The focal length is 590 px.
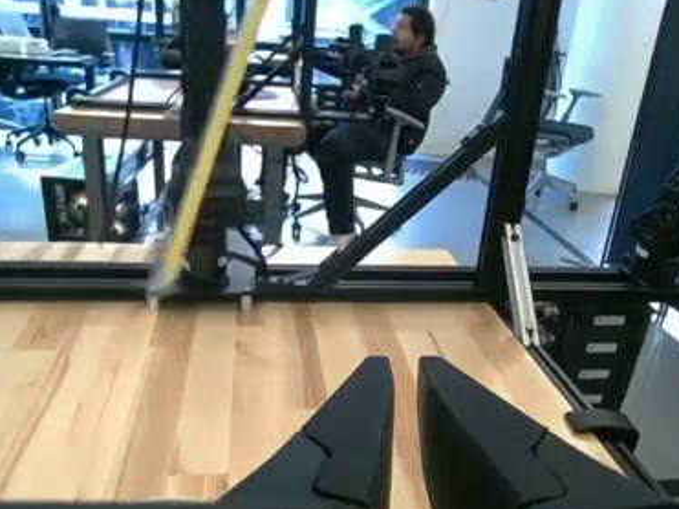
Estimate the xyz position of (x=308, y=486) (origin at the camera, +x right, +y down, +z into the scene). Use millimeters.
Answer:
(-3, 24, 60)

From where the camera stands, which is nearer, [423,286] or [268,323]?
[268,323]

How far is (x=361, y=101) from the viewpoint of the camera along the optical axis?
9.202ft

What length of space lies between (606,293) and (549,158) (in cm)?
313.7

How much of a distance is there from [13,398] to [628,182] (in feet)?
9.179

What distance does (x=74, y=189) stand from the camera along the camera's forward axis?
97.10 inches

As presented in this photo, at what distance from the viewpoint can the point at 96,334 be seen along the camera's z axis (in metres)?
0.617

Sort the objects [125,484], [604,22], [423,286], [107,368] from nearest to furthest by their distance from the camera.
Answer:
1. [125,484]
2. [107,368]
3. [423,286]
4. [604,22]

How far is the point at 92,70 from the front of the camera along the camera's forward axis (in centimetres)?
401.3

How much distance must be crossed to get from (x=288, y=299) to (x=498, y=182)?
0.937 feet

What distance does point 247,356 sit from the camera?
59.4 centimetres

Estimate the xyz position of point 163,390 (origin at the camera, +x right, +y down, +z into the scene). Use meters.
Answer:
(-0.157, 0.123, 0.530)

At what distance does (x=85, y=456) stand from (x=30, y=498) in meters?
0.049

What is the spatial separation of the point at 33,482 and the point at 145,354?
183 mm

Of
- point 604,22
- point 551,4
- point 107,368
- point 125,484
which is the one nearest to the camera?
point 125,484

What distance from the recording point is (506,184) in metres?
0.698

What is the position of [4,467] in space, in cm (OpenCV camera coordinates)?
(-24.6, 15.7, 43.0)

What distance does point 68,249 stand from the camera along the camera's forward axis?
81.0 cm

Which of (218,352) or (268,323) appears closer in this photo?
(218,352)

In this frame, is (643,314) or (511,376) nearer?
(511,376)

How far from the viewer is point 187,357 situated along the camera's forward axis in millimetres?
584

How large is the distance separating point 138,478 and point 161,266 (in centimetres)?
28.6

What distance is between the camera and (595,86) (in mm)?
3577
